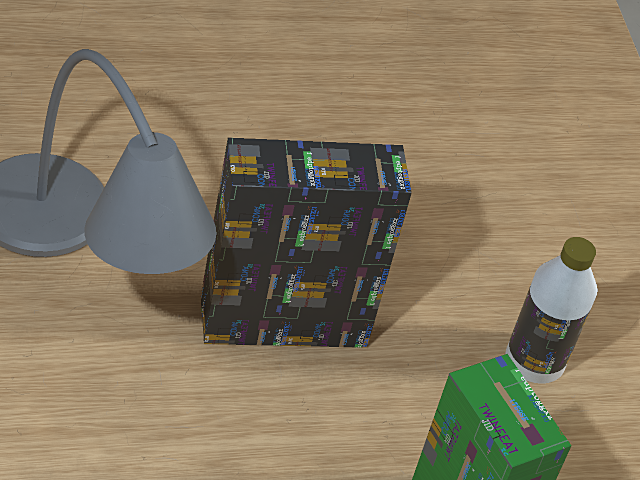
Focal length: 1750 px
Prompt: Compute the depth of the bottle @ 554,313 in camera coordinates. Answer in feet. Return JSON.
Response: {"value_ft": 5.3}

Prompt: distance camera the box @ 302,242
Answer in feet. Return JSON.
Response: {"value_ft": 5.1}

Prompt: Seen from the camera, which is farther off, the surface at 505,383 or the surface at 622,94? Return JSON.
Response: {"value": "surface at 622,94"}

Prompt: Need depth of the surface at 331,247 from the camera. Answer in feet. Return JSON.
Response: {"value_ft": 5.2}

Prompt: Tell me the distance from the camera to the surface at 131,411. Answer in feet. Return JSON.
Response: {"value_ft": 5.2}

Prompt: What's the straight distance from the surface at 505,383 over to the surface at 129,297? Answer in feet. Return JSON.
Response: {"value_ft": 1.4}

Prompt: Compute the depth of the surface at 129,297 in camera coordinates. Answer in feet. Return JSON.
Response: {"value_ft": 5.5}

